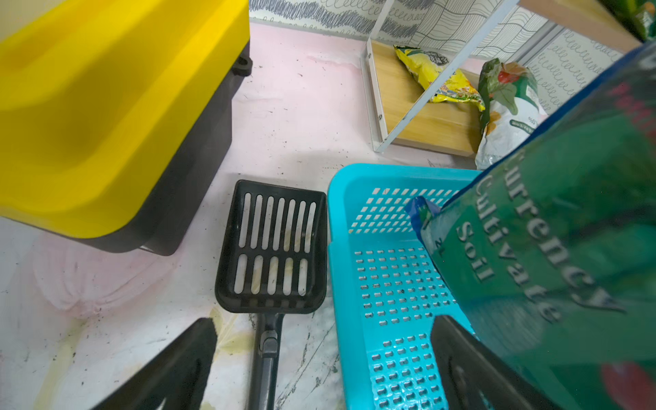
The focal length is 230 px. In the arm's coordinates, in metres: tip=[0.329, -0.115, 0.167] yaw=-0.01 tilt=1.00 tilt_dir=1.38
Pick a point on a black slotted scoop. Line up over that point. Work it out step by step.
Black slotted scoop: pixel (272, 263)
Spot straight below the gripper: (283, 333)
Error right in the picture ≈ -0.017 m
Error up in the picture ≈ 0.060 m
Picture right, in the arm's axes = (cos(yaw), sin(yaw)) = (cos(-0.01), sin(-0.01)) = (1.000, -0.010)
Picture up, in the arm's axes = (-sin(yaw), cos(yaw)) = (0.010, 1.000)
Move = error right · picture right + error up · picture up = -0.017 · (1.000, -0.010) + 0.060 · (0.010, 1.000) = (-0.016, 0.060) m
Target = tip + move = (0.329, -0.115) + (-0.016, 0.060) = (0.313, -0.055) m
Distance to move = √((-0.016)² + 0.060²) = 0.062 m
Lined up before the move (within 0.02 m)? 0.062 ≥ 0.02, so no
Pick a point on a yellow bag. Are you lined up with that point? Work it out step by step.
Yellow bag: pixel (424, 63)
Spot straight below the gripper: (283, 333)
Error right in the picture ≈ 0.183 m
Error up in the picture ≈ 0.349 m
Picture right, in the arm's axes = (cos(yaw), sin(yaw)) = (cos(-0.01), sin(-0.01)) = (1.000, -0.010)
Picture up, in the arm's axes = (-sin(yaw), cos(yaw)) = (0.010, 1.000)
Move = error right · picture right + error up · picture up = 0.183 · (1.000, -0.010) + 0.349 · (0.010, 1.000) = (0.186, 0.347) m
Target = tip + move = (0.329, -0.115) + (0.186, 0.347) = (0.515, 0.232) m
Distance to move = √(0.186² + 0.347²) = 0.394 m
Lined up (within 0.02 m)? 0.394 ≥ 0.02, so no
